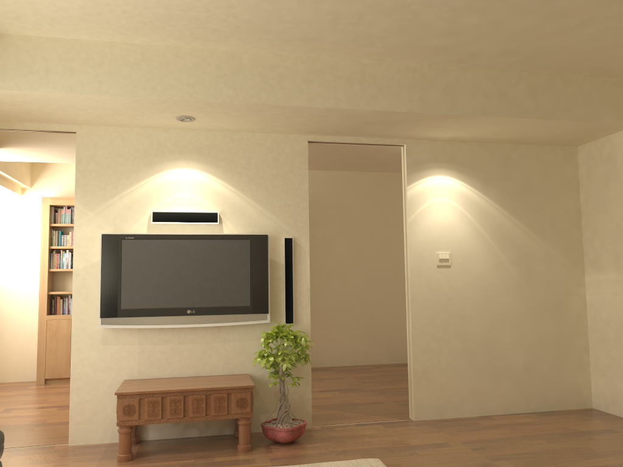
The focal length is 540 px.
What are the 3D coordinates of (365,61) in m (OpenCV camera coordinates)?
(0.43, -1.35, 4.25)

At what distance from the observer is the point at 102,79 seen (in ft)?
12.5

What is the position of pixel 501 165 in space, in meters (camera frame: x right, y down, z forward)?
(1.87, -0.67, 5.30)

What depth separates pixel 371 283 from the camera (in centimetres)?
830

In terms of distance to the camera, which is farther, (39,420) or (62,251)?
(62,251)

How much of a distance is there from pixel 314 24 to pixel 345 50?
48cm

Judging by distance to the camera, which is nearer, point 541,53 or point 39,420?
point 541,53

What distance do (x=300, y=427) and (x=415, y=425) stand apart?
43.9 inches

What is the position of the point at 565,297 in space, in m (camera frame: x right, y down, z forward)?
(2.50, 0.63, 5.31)

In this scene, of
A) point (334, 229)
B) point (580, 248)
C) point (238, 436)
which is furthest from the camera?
point (334, 229)

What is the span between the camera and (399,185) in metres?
8.53

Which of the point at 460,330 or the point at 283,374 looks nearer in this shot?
the point at 283,374

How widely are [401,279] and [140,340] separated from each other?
4852mm

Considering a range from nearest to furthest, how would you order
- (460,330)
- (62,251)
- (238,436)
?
(238,436) → (460,330) → (62,251)

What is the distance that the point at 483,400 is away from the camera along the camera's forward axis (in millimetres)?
5037

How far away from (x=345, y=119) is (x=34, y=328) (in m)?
5.37

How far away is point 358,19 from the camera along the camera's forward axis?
11.7 ft

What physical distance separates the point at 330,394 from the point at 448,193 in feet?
8.60

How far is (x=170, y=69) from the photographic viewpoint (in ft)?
12.9

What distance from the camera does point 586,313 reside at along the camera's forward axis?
211 inches

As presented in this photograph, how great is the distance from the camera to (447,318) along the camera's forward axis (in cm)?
504

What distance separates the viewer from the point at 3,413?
5.41 meters

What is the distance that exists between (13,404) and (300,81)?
15.2 feet
